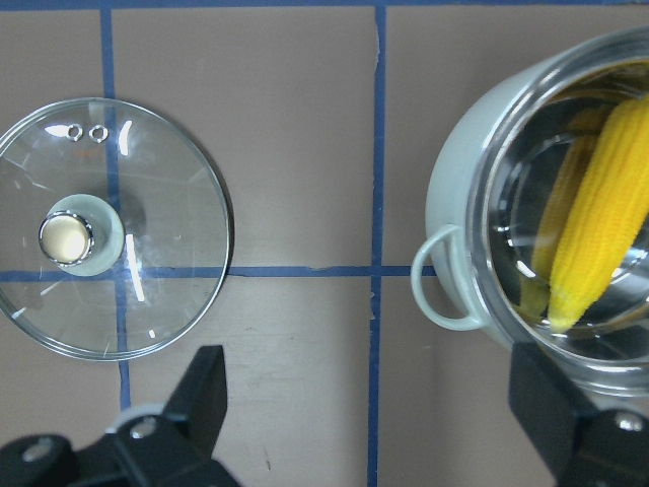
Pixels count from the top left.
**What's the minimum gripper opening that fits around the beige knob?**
1.5 in

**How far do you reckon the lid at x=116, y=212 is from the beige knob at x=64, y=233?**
2.5 in

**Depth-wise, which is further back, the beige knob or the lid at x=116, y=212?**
The lid

